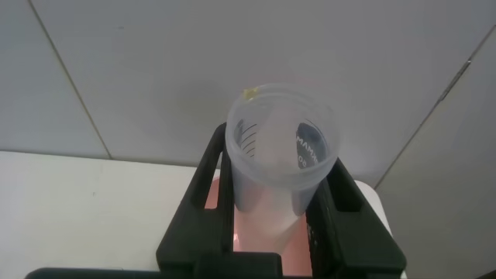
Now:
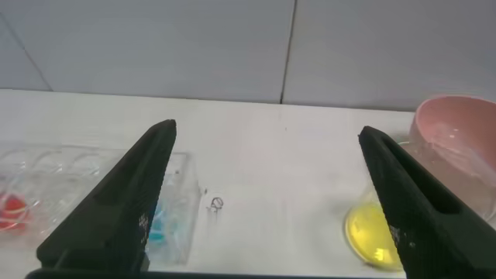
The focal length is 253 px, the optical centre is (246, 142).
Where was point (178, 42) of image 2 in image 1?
out of view
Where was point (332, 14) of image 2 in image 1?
[108, 69]
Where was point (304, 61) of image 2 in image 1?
[108, 116]
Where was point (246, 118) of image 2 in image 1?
[57, 177]
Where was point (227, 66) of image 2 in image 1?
[26, 119]
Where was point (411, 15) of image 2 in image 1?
[199, 72]
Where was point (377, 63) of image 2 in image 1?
[191, 120]
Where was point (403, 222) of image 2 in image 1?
on the gripper
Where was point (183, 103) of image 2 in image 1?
out of view
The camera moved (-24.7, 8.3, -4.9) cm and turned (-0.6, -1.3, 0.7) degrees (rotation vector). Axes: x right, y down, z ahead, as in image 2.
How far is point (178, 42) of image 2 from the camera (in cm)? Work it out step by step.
Same point in image 1: out of view, so can't triangulate
Depth by eye: about 35.3 cm
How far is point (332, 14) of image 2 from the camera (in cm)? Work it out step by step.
Same point in image 1: (108, 69)
Lens distortion: small
Corrected for the turn = (108, 69) rotated by (0.6, 1.3, -0.7) degrees = (114, 69)
Disparity in x = 114 - 332 = -218 px
Pixels from centre = 114 - 246 = -132 px
Depth = (focal length * move right - pixels from centre * move ahead) / disparity = (253 * (-24.7) - (-132) * (-4.9)) / (-218) = (-6249.1 - 646.8) / (-218) = -6895.9 / (-218) = 31.6 cm
